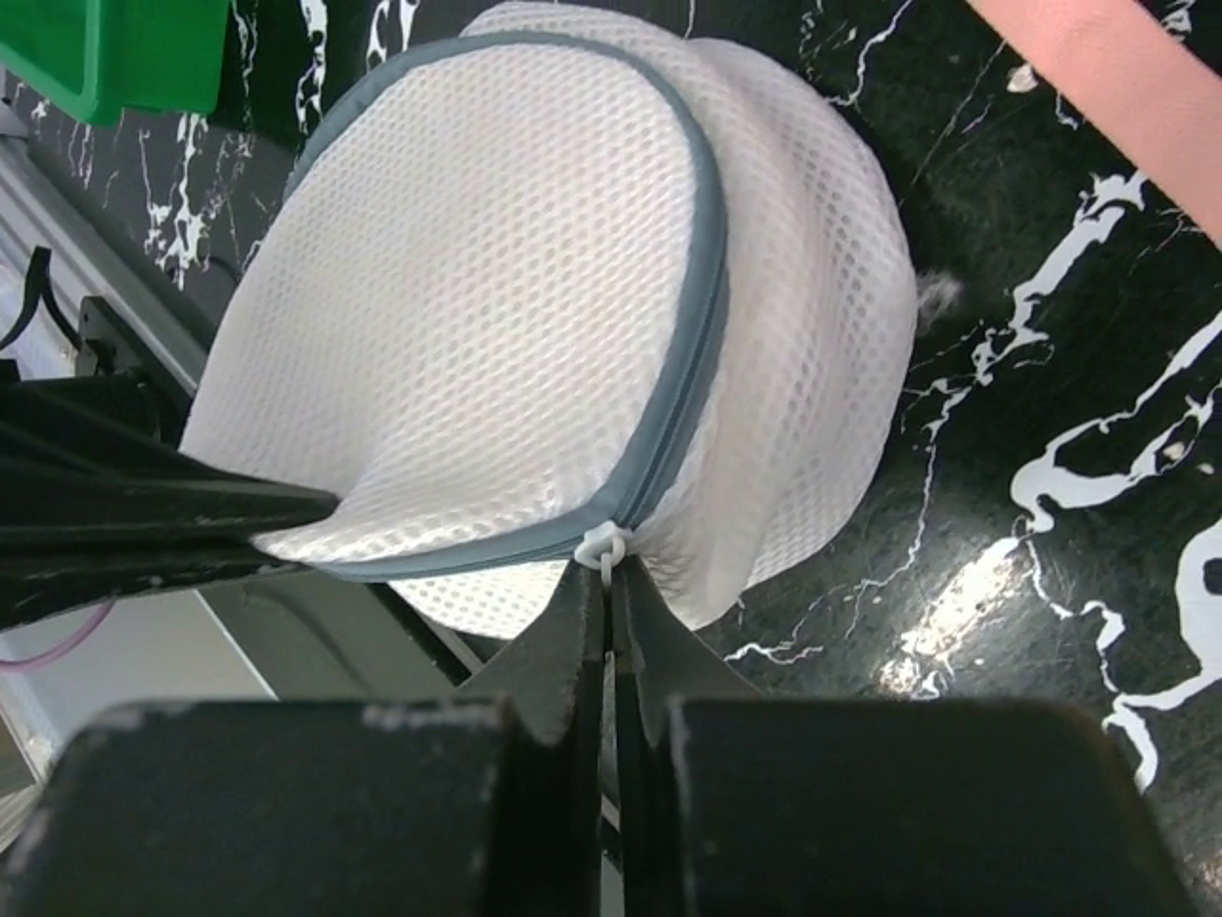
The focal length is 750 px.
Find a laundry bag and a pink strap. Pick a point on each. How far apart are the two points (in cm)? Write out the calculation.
Laundry bag: at (575, 300), depth ≈ 15.5 cm
Pink strap: at (1104, 52), depth ≈ 16.7 cm
Gap in the image plane ≈ 13.2 cm
Depth gap = 16.7 − 15.5 = 1.2 cm
Straight-line distance = √(gap in the image plane² + depth gap²) = √(13.2² + 1.2²) = 13.3 cm
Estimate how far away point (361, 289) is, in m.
0.18
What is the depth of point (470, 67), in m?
0.18
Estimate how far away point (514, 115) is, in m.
0.17
